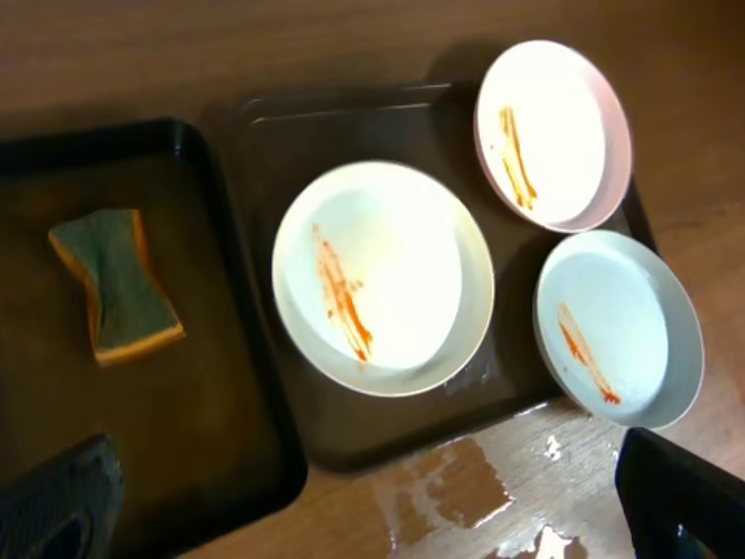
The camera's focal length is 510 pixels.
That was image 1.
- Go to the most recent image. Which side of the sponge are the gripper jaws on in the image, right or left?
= right
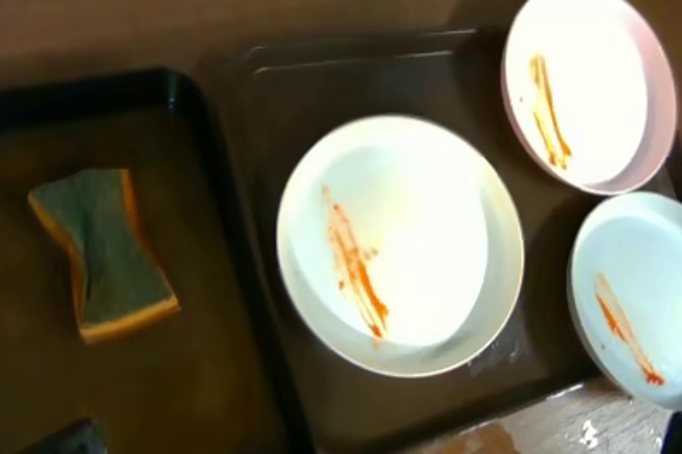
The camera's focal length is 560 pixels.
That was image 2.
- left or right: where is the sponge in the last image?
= left
